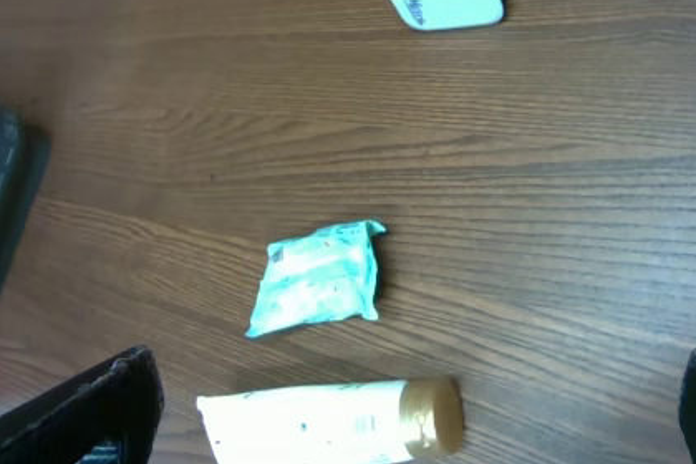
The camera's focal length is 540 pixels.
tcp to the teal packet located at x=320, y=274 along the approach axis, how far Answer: ~27.7 cm
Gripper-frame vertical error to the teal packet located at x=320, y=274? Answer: Down by 16.9 cm
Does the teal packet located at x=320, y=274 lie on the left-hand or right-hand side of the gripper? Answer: Left
